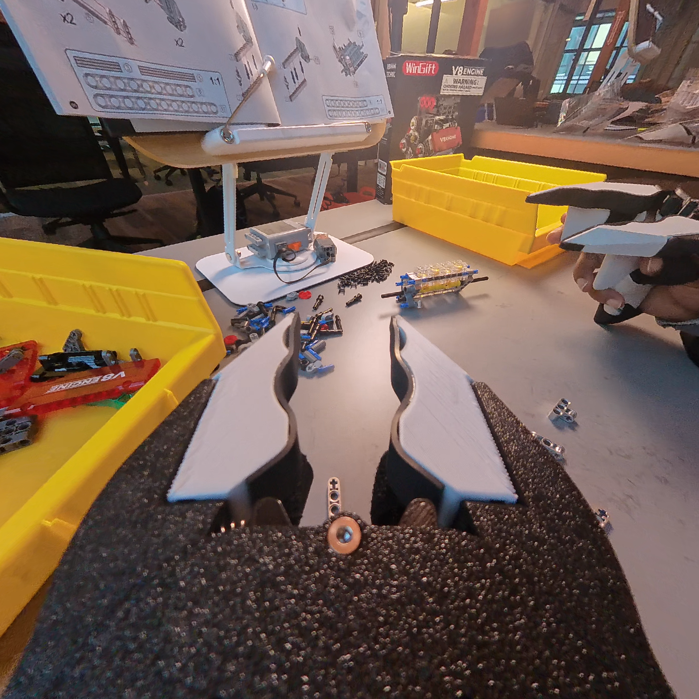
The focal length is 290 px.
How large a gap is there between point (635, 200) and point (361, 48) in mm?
338

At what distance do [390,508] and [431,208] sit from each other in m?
0.489

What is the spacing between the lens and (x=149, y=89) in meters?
0.202

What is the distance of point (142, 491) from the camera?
6.2 centimetres

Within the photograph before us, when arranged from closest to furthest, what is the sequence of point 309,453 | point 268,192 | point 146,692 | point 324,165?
1. point 146,692
2. point 309,453
3. point 324,165
4. point 268,192

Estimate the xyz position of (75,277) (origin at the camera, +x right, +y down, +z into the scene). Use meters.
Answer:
(-0.211, -0.055, 0.225)

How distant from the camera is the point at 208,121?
0.236m

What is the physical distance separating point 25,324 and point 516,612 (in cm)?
39.3

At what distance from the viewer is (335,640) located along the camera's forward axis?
0.041 metres

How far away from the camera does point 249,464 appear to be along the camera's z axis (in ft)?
0.223

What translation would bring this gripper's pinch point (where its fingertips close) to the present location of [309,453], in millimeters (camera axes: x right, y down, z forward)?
(-28, 88, 55)

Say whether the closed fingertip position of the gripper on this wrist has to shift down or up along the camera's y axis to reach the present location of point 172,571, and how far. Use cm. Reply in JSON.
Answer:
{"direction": "down", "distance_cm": 5.0}

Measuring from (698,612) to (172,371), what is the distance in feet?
1.041

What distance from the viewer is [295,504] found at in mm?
181

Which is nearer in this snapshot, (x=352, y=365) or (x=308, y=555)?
(x=308, y=555)

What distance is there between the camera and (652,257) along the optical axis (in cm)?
22.3

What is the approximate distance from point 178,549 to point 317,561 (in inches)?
1.04

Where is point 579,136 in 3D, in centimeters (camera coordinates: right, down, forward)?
(47.5, -44.0, 60.6)

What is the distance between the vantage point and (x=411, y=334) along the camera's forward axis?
119 millimetres

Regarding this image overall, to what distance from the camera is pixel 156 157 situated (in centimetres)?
23.9

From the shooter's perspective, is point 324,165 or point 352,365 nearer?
point 352,365

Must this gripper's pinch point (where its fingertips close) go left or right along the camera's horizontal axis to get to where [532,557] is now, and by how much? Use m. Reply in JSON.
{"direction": "right", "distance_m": 0.033}

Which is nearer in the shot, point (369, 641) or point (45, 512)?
point (369, 641)

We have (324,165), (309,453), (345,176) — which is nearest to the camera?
(309,453)

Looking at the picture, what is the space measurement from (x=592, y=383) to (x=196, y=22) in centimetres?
43.3

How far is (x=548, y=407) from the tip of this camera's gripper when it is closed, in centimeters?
19.9

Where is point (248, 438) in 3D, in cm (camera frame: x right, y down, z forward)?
(-2.6, 2.3, 7.5)
